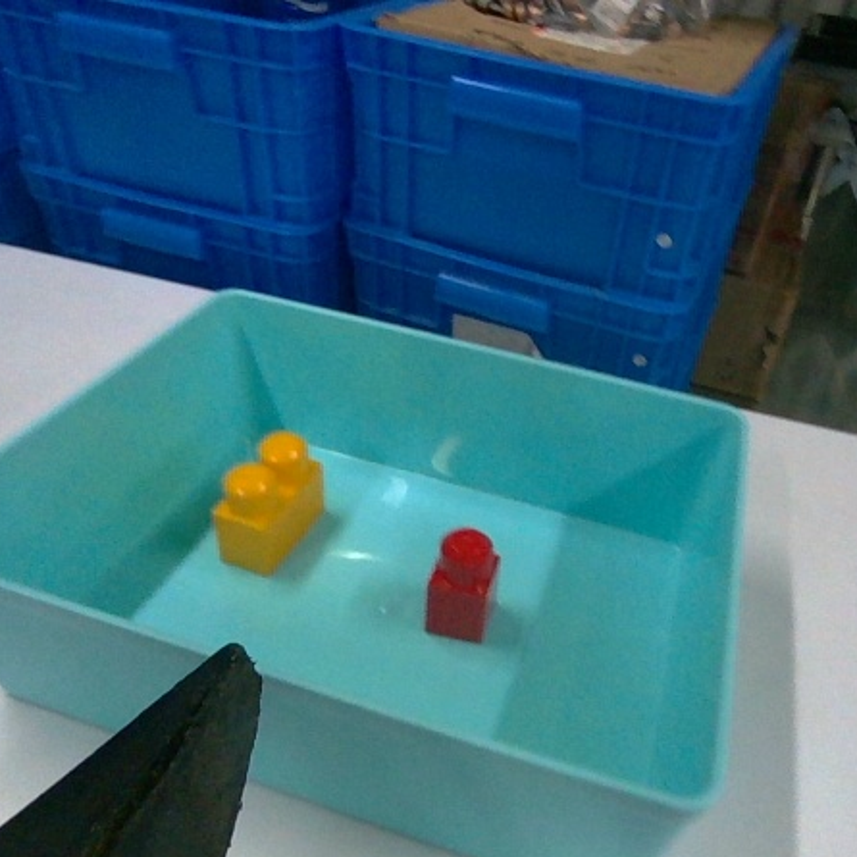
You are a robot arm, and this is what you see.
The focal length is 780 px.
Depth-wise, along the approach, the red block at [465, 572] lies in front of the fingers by 0.228 metres.
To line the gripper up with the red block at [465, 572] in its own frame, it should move 0.031 metres to the left and 0.158 metres down.
